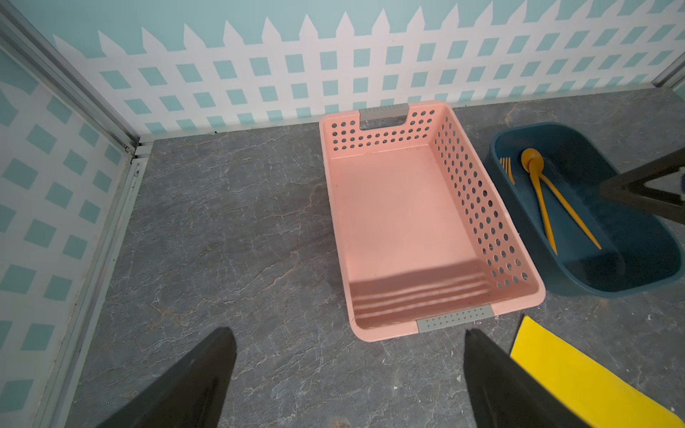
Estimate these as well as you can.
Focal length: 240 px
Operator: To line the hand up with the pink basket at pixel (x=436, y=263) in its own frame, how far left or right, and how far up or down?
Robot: right: 132 mm, then down: 136 mm
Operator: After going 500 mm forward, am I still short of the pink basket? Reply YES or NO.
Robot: NO
